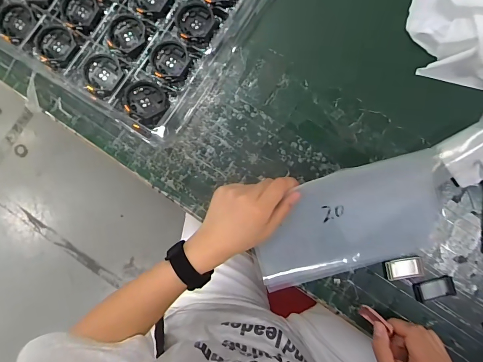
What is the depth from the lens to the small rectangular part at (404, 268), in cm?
42.0
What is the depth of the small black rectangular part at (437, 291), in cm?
41.7
